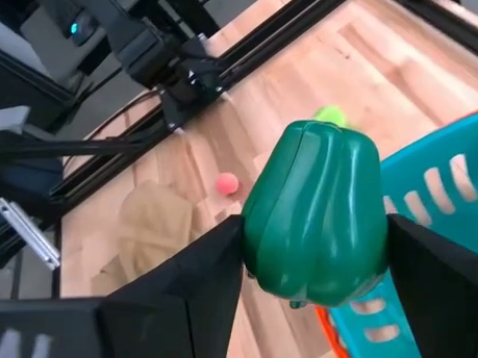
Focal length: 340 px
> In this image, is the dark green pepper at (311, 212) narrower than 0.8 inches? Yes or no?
no
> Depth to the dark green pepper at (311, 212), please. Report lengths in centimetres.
9.3
